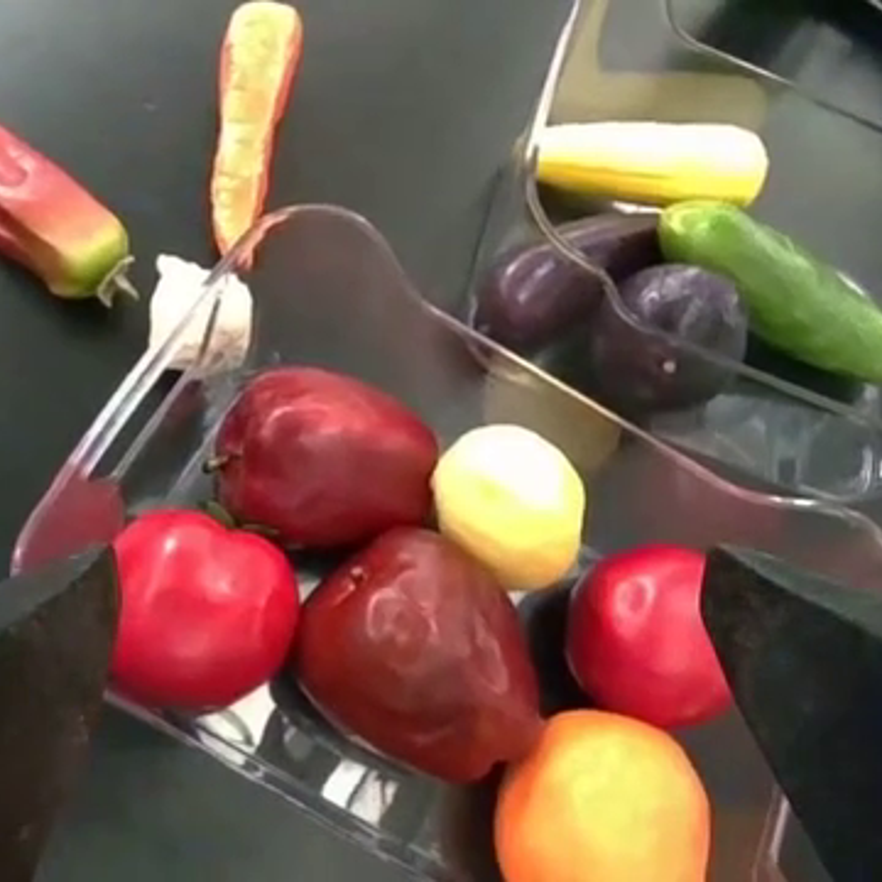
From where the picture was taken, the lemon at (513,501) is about 27.6 cm away.
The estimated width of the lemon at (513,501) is 6.1 cm.
